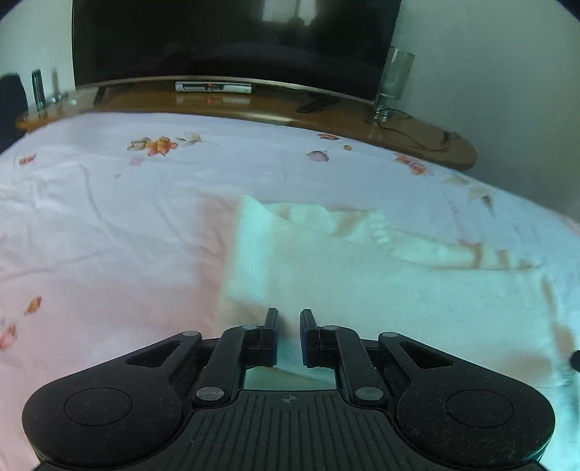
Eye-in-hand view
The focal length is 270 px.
Prompt: How much distance separates the camera from the dark television at x=232, y=39? In centimeters, please. Reply in plain English.
Response: I'd say 63.8 cm.

Prompt: Along the viewing direction, how far away is the remote at x=313, y=105? In centimeters, please. Reply in plain English.
Response: Around 75.6 cm.

Prompt: Which one is closer up, the curved wooden shelf at x=253, y=105 or the pale garment at x=381, y=290? Reply in plain English.
Response: The pale garment is in front.

Prompt: Determine whether the floral bedsheet at x=108, y=236 is positioned at a distance of less than 40 cm from the camera.
Response: yes

Prompt: How far is the set-top box at x=213, y=86 from me, looking through this camera? In centimeters, please. Reply in plain English.
Response: That's 76.4 cm.

Prompt: camera to the point at x=273, y=148 distance pls
In centimeters, please. Reply in plain English.
Response: The depth is 35.6 cm.

Prompt: Check whether the distance from the camera to the point at x=117, y=308 exceeds 27 cm.
Response: no

